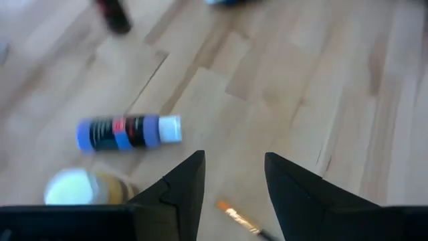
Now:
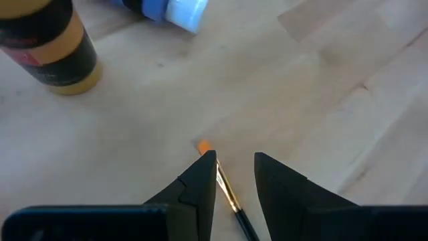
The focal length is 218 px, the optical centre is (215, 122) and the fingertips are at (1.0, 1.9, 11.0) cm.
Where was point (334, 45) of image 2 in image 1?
[269, 85]
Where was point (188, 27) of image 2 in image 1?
[175, 139]
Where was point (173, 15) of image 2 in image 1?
[164, 137]
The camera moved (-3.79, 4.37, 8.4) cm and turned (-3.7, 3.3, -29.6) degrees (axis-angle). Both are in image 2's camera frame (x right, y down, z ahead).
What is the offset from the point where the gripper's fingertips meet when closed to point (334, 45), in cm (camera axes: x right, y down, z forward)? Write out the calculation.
Same point in image 1: (269, 85)
Lens distortion: small
Without the rotation = (269, 85) rotated by (3.7, -3.3, 29.6) degrees = (271, 100)
Shift in x = 271 - 334 = -63 px
Pixels from centre = 271 - 215 = 56 px
Depth = (focal length · move right - pixels from centre · move ahead) / shift = (218 · (-3.79) - 56 · 8.4) / (-63) = (-826.22 - 470.4) / (-63) = -1296.62 / (-63) = 20.6 cm
Right of the camera ≈ 11.4 cm
Down from the camera ≈ -7.3 cm
From the fingertips = (right, down, depth) - fingertips = (11.4, -7.3, 20.6) - (1.0, 1.9, 11.0) = (10.4, -9.2, 9.6) cm
Between the fingers? no
